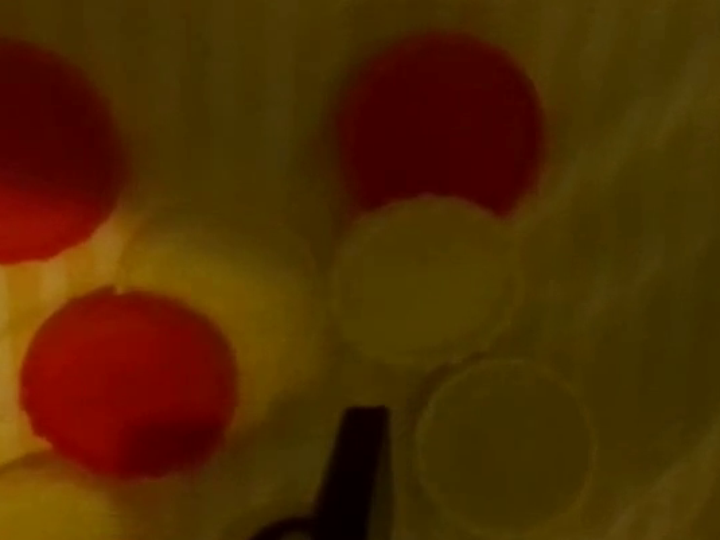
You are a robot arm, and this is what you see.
From the viewpoint of this photo, point column 701, row 201 is 15.8 cm away.
Point column 361, row 438 is at a depth of 14.4 cm.
The depth of point column 373, row 7 is 14.4 cm.
The camera is separated from point column 386, row 248 by 15.1 cm.
From the lens, point column 380, row 509 is about 14.1 cm away.
Point column 139, row 415 sits 15.4 cm from the camera.
Seen from the camera, point column 350, row 389 lies at a depth of 16.1 cm.
